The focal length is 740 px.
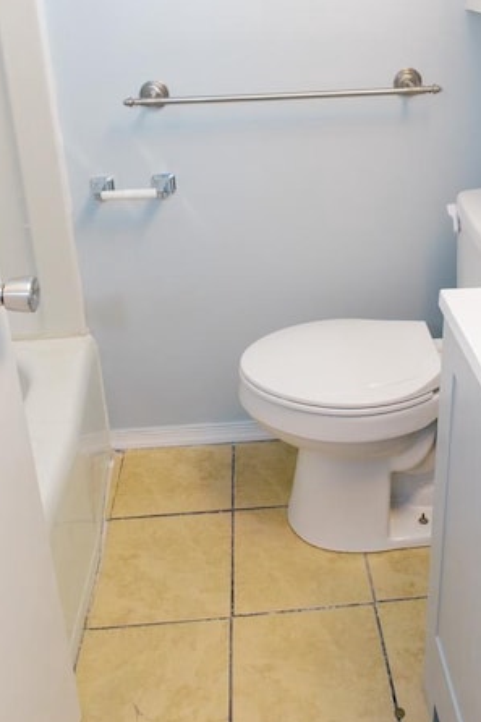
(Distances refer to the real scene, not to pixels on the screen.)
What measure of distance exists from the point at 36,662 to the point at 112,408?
3.23 feet

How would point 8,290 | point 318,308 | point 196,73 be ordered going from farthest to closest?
point 318,308, point 196,73, point 8,290

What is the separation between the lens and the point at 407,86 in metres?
1.65

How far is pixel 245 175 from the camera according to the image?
180cm

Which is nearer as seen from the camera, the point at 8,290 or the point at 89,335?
the point at 8,290

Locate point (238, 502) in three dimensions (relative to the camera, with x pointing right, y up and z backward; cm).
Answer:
(0, -34, -203)

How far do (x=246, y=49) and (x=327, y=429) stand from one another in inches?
34.9

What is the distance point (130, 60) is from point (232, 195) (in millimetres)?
410

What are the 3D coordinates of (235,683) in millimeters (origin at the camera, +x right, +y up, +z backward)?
(0, -604, -1615)

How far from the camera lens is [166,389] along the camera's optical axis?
2130 millimetres

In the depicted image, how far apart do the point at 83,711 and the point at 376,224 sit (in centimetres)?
121

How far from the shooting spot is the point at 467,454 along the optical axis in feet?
3.58

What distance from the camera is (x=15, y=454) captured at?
112 cm

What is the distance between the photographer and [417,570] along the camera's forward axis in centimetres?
180

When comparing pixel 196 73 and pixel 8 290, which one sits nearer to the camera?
pixel 8 290

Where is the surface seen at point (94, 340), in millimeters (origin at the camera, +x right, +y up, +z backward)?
(-380, 69, -2025)

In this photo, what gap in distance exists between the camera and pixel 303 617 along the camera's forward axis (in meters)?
1.72

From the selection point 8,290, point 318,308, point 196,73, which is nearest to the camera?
point 8,290

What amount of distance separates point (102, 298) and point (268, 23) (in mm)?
829

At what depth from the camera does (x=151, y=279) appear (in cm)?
195

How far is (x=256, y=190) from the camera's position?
182 cm

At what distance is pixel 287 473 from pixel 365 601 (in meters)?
0.44

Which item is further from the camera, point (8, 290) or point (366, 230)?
point (366, 230)
